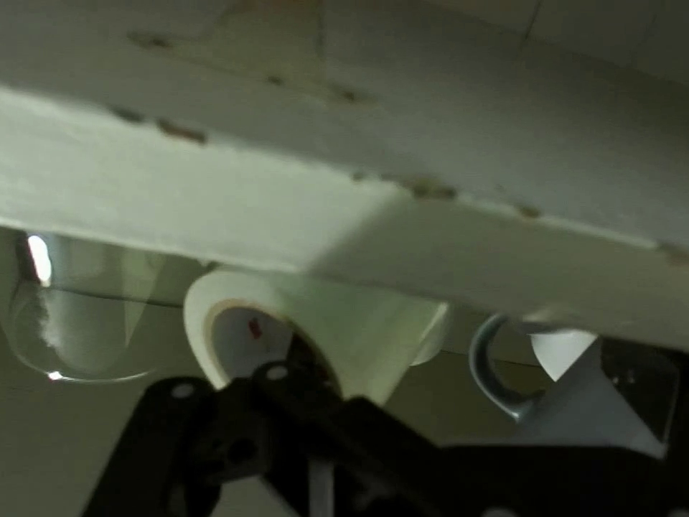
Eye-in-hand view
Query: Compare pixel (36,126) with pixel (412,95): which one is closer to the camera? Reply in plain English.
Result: Pixel (36,126) is nearer.
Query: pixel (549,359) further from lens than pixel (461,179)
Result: yes
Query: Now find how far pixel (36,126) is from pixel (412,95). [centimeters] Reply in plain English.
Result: The distance is about 8.2 cm.
